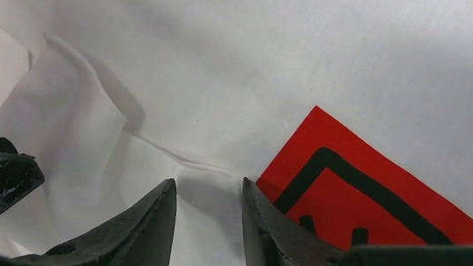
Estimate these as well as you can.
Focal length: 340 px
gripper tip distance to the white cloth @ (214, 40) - 6.3 centimetres.
